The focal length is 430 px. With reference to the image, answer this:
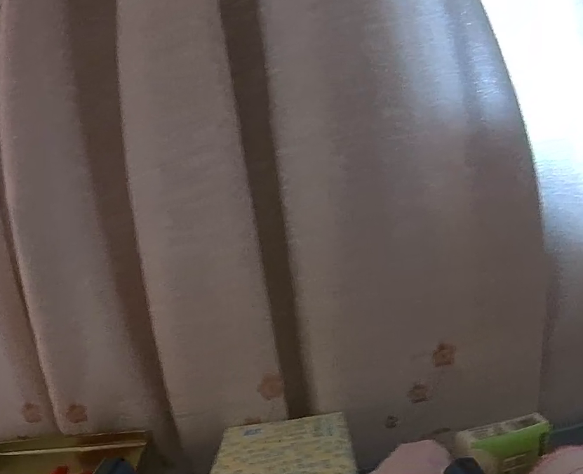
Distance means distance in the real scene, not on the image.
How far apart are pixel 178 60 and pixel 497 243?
252 millimetres

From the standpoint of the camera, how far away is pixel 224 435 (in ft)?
0.93

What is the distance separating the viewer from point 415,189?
0.28 metres

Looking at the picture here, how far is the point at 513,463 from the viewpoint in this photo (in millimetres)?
228

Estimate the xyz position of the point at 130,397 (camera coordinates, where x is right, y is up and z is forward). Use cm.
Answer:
(-12.5, -11.8, 29.8)

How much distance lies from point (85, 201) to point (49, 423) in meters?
0.19

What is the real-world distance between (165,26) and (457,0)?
203 mm

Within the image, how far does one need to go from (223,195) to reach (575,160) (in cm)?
27.0

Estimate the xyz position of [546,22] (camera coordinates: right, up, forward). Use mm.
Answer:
(207, 195, 286)

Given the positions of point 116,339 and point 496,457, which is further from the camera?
point 116,339

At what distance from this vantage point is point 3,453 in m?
0.28

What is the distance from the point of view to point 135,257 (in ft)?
0.97

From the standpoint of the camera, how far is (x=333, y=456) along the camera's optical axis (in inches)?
9.05

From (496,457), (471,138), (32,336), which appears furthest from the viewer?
(32,336)

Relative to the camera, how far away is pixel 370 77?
0.915 ft

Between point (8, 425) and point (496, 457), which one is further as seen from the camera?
point (8, 425)

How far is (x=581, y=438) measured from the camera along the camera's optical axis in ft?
0.90

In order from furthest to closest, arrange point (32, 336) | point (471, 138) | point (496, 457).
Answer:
point (32, 336), point (471, 138), point (496, 457)

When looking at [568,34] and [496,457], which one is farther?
[568,34]

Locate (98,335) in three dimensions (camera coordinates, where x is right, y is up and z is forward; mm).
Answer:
(-141, -66, 287)

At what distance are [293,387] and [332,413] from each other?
1.40 inches

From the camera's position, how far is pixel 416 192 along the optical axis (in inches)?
11.19

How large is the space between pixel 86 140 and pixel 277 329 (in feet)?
0.65
